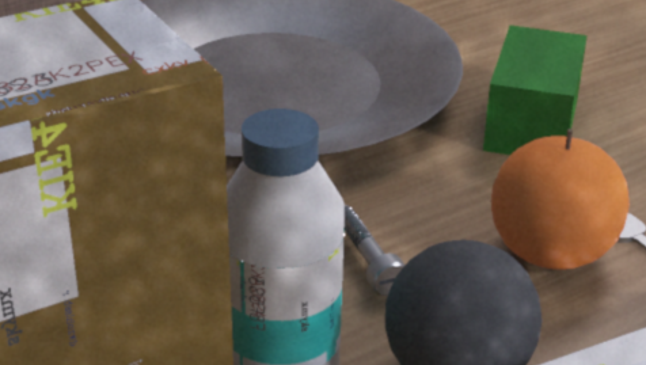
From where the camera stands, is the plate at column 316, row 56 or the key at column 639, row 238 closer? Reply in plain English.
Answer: Depth-wise, of the plate at column 316, row 56 and the key at column 639, row 238, the nearer is the key.
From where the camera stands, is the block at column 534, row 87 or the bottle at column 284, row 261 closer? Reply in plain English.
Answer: Depth-wise, of the block at column 534, row 87 and the bottle at column 284, row 261, the nearer is the bottle.
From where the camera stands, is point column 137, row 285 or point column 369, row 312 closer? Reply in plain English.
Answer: Depth-wise, of point column 137, row 285 and point column 369, row 312, the nearer is point column 137, row 285.
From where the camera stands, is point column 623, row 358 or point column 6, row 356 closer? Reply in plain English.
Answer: Depth-wise, of point column 623, row 358 and point column 6, row 356, the nearer is point column 6, row 356.
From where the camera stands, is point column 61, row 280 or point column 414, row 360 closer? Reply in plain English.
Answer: Depth-wise, of point column 61, row 280 and point column 414, row 360, the nearer is point column 61, row 280.
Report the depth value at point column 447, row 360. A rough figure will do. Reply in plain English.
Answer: In camera coordinates, point column 447, row 360 has a depth of 49 cm.
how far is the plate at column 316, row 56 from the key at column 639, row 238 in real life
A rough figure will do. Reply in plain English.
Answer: A string stretched from the key at column 639, row 238 to the plate at column 316, row 56 would measure 26 cm.
